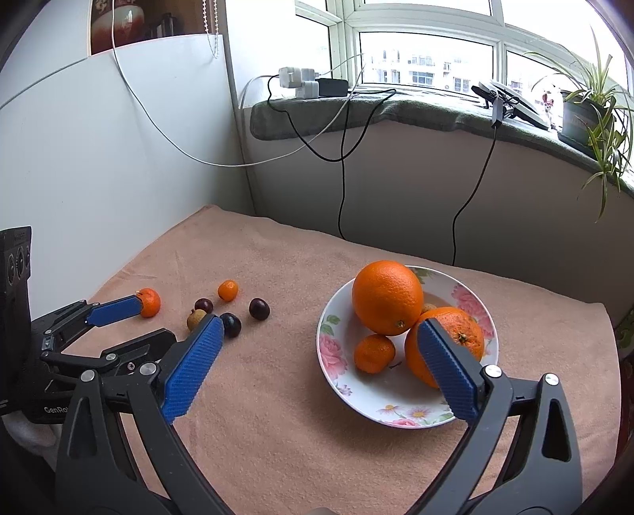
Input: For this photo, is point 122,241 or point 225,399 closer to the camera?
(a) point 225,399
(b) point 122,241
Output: a
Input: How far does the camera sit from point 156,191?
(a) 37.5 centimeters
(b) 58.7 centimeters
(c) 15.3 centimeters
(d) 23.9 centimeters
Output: a
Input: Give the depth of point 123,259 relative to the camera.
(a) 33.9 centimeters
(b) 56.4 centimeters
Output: a
